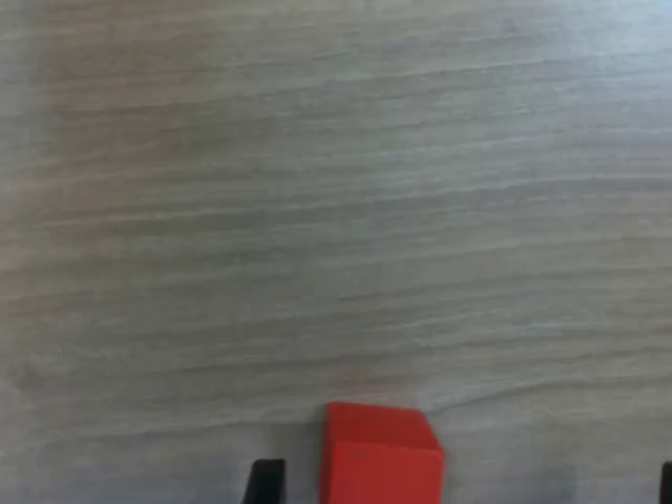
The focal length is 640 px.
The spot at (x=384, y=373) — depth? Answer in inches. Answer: 6.6 inches
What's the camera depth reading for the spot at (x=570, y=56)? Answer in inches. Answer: 6.3 inches
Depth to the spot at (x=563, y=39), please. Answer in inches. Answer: 6.3 inches
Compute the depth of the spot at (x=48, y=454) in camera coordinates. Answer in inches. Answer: 6.6 inches
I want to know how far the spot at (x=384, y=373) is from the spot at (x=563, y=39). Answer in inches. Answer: 3.8 inches
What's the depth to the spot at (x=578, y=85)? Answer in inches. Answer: 6.4 inches
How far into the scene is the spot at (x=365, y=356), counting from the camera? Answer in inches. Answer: 6.6 inches
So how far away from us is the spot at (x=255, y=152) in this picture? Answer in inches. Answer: 6.3 inches
